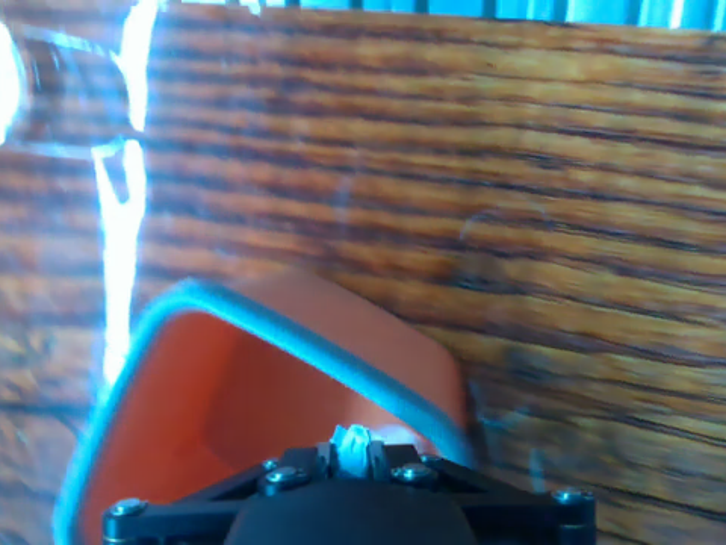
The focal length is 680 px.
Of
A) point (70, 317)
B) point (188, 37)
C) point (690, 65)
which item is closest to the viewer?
point (690, 65)

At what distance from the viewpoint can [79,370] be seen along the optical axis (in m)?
0.477

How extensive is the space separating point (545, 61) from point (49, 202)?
0.335 m

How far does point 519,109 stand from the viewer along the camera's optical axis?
0.398m

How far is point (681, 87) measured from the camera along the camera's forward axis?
0.379 meters

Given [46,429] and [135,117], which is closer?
[135,117]

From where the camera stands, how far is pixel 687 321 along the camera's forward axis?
39.3 cm

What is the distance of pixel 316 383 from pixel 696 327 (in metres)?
0.228

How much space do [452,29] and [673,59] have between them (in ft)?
0.405

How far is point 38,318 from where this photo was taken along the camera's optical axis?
479mm

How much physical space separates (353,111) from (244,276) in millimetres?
127

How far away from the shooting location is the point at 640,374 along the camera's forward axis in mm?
401

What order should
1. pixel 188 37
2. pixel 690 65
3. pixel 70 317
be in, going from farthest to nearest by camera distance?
pixel 70 317, pixel 188 37, pixel 690 65

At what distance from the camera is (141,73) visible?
0.442 m

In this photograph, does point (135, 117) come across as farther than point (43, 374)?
No

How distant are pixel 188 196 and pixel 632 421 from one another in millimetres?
308

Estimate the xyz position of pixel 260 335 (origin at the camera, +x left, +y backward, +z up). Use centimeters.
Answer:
(4.4, -29.2, -2.7)

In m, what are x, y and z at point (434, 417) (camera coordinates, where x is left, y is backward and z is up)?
(-0.030, -0.284, -0.060)

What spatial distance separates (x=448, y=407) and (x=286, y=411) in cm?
15.7

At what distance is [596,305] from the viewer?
402 mm

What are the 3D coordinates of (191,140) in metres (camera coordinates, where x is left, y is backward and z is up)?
(0.111, -0.440, 0.085)

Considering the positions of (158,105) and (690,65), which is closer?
(690,65)

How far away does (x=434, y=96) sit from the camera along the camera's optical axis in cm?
40.7
